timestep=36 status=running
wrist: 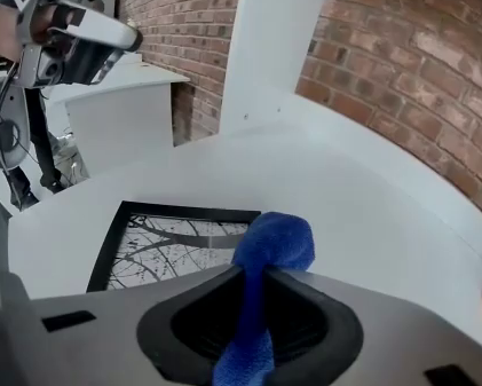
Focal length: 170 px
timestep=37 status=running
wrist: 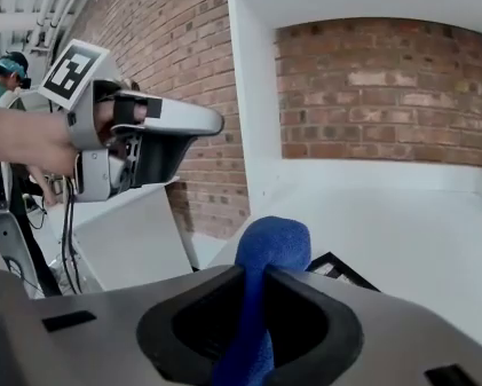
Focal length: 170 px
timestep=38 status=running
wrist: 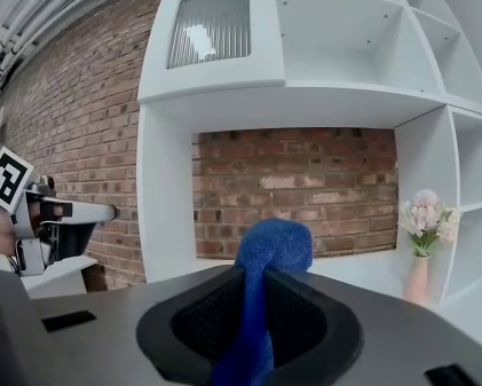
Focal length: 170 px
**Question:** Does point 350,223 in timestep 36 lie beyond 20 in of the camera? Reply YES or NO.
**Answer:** NO

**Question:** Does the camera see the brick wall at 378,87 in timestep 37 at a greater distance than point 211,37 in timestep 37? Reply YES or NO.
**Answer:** NO

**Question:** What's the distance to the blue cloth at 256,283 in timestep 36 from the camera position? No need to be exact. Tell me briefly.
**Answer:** About 4 in.

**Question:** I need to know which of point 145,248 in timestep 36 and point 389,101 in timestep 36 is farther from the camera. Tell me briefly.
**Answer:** Point 389,101 in timestep 36 is the more distant one.

